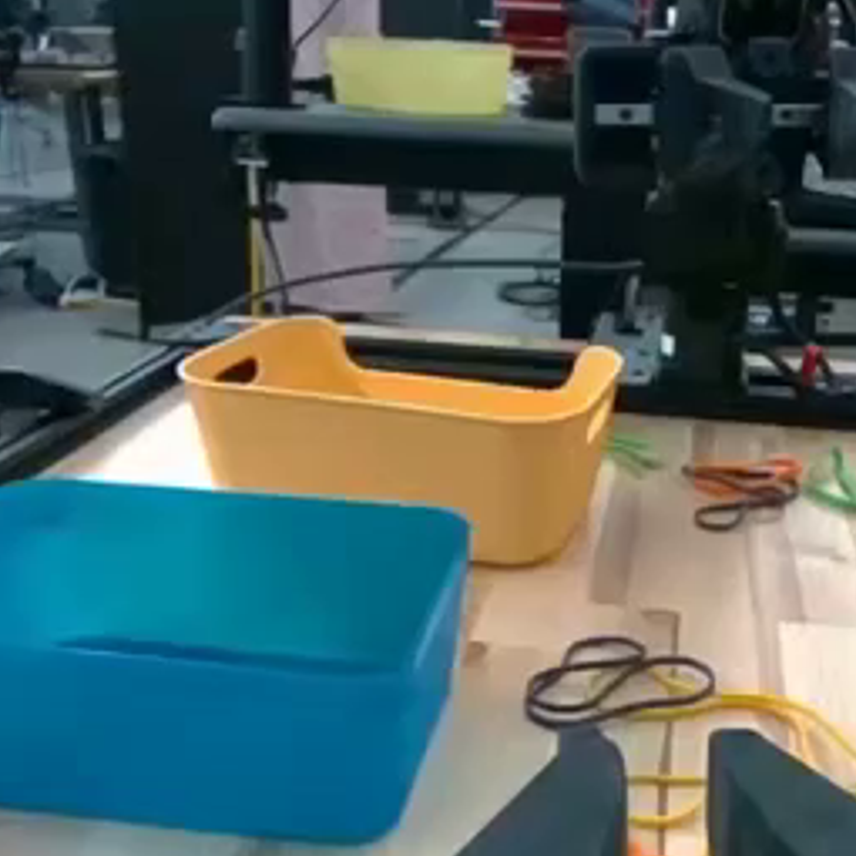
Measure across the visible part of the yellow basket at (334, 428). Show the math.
Physical span ~ 18.9 cm
Edge pixels: (200, 420), (598, 460)
Span in the image = sqrt((598 - 200)**2 + (460 - 420)**2) = 400 px
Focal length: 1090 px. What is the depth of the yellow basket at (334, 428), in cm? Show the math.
Distance = focal length * physical span / span in the image = 1090 * 18.9 / 400 = 51.5 cm
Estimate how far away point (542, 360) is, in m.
0.785
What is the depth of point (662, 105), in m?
0.515
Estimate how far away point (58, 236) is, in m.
4.812
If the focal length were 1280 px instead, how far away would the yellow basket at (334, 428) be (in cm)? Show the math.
Distance = focal length * physical span / span in the image = 1280 * 18.9 / 400 = 60.5 cm
